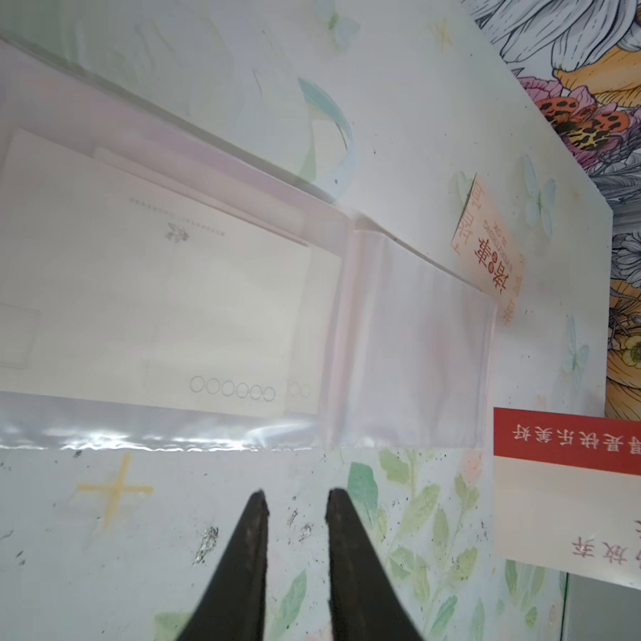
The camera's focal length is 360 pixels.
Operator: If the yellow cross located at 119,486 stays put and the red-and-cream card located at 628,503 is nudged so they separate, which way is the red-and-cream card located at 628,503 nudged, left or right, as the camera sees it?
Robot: right
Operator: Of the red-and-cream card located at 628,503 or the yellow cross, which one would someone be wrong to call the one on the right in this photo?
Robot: the yellow cross
